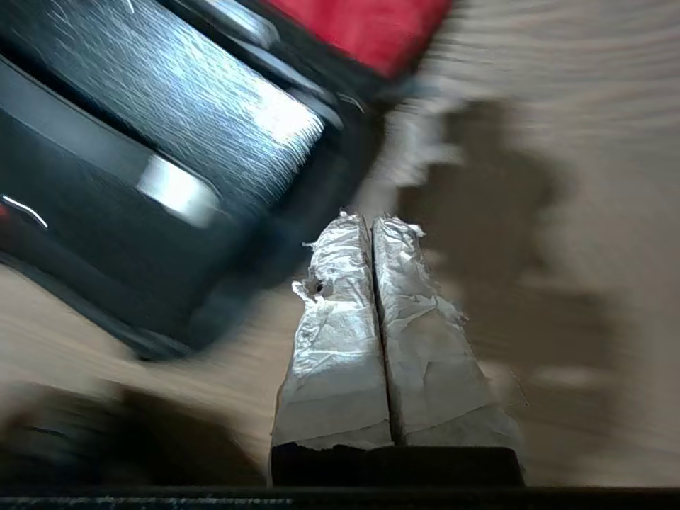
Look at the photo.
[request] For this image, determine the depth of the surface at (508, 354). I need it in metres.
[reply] Somewhere near 0.432 metres.
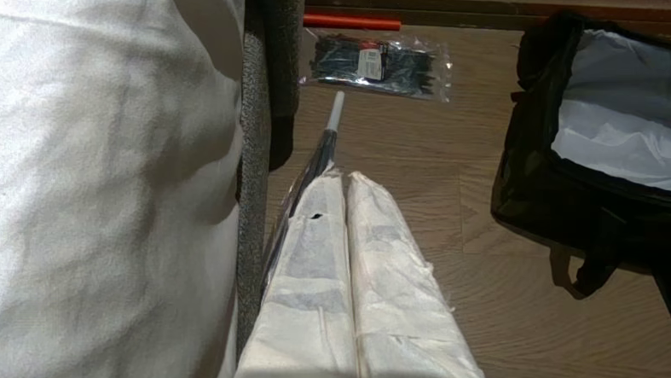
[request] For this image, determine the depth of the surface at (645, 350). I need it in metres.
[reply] Somewhere near 0.712 metres.
